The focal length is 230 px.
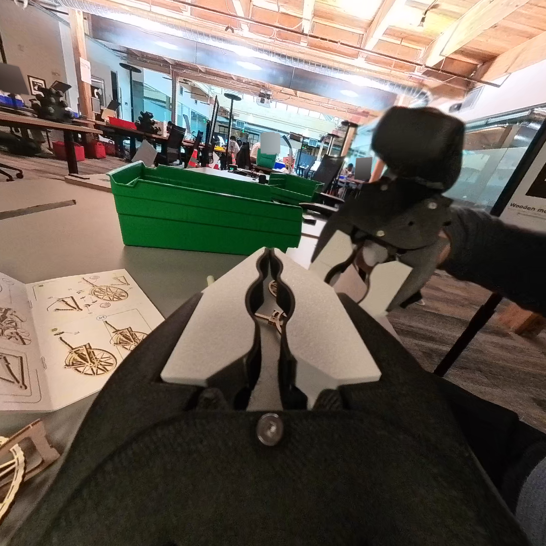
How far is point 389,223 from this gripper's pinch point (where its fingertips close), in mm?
109

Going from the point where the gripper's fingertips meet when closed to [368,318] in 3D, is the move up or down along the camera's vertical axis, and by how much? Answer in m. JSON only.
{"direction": "down", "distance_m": 0.032}

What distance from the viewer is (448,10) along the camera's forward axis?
340.5 centimetres

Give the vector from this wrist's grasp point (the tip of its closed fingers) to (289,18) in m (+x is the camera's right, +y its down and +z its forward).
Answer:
(0.305, -4.652, 4.051)

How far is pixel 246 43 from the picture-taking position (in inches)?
169.63

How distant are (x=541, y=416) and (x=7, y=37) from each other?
8.420m

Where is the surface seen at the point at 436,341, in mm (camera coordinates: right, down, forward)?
(1121, 470, 1567)

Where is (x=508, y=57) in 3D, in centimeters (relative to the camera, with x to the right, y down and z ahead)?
(385.9, -353.3, 375.3)

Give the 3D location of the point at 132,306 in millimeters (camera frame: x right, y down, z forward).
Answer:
(-145, 34, 236)

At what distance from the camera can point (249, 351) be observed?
0.235 ft

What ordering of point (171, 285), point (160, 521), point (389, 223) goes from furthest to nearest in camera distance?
1. point (171, 285)
2. point (389, 223)
3. point (160, 521)

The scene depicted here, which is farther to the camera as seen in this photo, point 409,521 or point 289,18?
point 289,18

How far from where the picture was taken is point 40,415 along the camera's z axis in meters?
0.138

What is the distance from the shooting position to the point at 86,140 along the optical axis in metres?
4.770

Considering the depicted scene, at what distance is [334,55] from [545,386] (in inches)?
223.52

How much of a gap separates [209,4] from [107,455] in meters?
6.538

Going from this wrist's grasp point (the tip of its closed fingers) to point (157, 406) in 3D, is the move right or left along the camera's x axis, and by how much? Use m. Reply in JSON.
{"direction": "left", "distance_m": 0.029}

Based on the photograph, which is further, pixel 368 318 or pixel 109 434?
pixel 368 318

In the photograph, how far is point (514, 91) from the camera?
364.1cm

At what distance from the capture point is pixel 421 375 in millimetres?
65

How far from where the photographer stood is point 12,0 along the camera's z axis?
4.102 meters

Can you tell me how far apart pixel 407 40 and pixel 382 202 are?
242.53 inches

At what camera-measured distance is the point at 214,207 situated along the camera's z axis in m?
0.346

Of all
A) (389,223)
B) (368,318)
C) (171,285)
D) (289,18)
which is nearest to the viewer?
(368,318)

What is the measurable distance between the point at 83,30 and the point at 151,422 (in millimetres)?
7934

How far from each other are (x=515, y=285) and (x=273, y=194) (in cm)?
86.6
